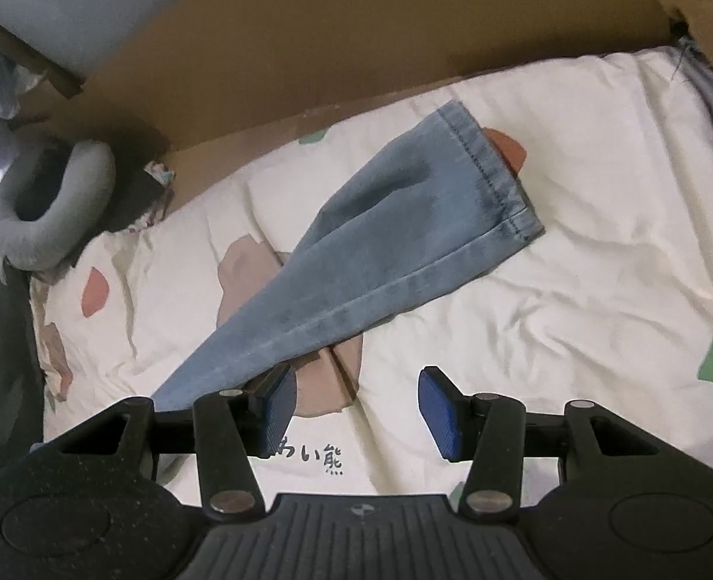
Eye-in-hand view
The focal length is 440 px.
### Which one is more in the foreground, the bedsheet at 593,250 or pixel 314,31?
bedsheet at 593,250

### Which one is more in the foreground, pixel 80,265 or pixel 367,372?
pixel 367,372

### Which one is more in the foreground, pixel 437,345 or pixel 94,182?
pixel 437,345

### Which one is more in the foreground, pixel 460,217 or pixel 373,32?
pixel 460,217

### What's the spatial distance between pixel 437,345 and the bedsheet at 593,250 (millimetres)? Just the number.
137

